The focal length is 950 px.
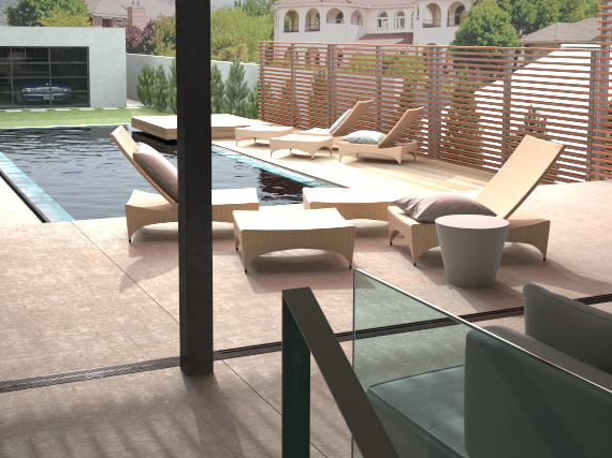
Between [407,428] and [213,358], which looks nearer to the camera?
[407,428]

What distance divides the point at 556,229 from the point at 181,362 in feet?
14.1

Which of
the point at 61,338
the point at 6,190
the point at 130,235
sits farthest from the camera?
the point at 6,190

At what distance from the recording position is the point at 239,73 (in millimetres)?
24592

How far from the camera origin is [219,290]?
595 cm

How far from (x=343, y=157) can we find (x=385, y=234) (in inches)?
284

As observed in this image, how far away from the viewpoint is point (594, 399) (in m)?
1.58

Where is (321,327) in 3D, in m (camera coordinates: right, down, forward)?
(0.03, 0.22, 2.10)

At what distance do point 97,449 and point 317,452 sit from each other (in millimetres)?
826

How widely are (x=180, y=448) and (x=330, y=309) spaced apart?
6.55 ft

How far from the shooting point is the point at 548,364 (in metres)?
1.68

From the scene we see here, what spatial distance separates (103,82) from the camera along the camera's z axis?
3318cm

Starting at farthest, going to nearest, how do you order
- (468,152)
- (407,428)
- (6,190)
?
(468,152) > (6,190) > (407,428)

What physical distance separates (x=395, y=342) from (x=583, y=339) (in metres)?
0.53

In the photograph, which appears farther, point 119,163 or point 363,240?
point 119,163

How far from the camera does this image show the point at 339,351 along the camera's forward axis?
2.06 m

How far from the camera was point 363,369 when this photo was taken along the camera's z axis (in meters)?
2.35

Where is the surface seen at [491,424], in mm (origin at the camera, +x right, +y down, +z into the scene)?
(360, 378, 1861)

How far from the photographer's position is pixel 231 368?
4522 mm

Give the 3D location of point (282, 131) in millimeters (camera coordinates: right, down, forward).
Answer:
(-390, -1662, 16066)

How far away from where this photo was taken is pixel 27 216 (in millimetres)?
9905

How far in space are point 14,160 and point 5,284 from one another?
28.3 ft

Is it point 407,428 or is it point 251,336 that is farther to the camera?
point 251,336
